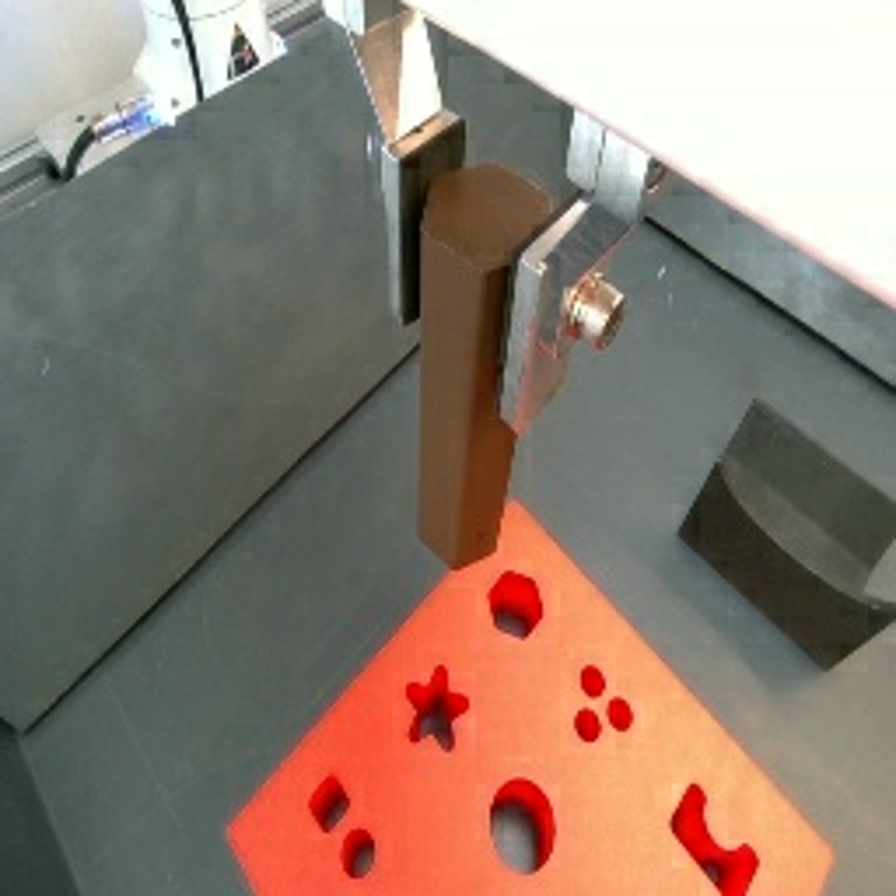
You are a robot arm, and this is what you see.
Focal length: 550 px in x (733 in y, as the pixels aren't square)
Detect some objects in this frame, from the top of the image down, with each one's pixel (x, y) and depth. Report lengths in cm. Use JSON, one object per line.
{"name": "black curved block", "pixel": [799, 533], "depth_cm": 41.2}
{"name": "red board with holes", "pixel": [516, 733], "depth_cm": 31.0}

